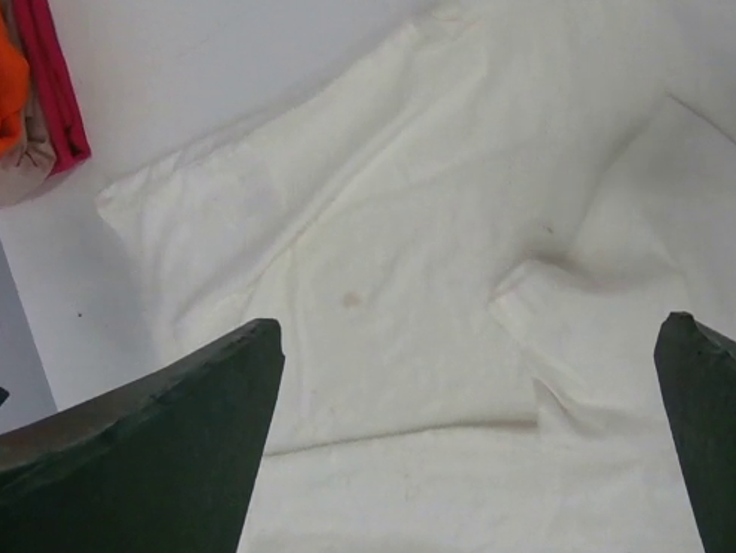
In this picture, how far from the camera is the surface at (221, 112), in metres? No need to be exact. approximately 0.49 m
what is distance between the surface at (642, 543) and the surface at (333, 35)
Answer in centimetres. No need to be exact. approximately 35 cm
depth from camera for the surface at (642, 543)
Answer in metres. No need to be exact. approximately 0.35 m
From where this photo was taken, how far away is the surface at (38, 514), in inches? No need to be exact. approximately 3 in
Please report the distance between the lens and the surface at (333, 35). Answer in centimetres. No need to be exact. approximately 40 cm
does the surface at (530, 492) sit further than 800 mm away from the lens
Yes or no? no
